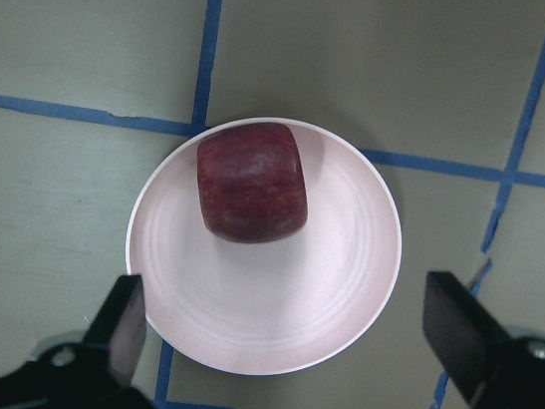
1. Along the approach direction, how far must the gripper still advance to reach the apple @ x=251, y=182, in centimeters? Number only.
10.8
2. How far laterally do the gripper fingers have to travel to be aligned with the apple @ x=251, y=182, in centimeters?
left 1.3
